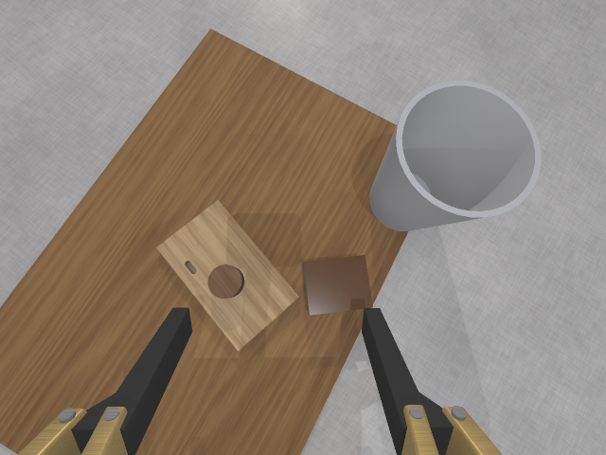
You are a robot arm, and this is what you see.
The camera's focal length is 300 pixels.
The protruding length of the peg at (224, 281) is 0.5 inches.
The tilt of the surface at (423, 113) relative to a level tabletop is 83°.
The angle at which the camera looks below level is 78°.
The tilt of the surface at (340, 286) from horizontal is 0°.
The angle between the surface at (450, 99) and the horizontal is 83°.
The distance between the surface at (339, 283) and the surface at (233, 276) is 2.7 inches.
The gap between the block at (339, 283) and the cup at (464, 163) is 1.2 inches.
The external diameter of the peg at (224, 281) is 0.8 inches.
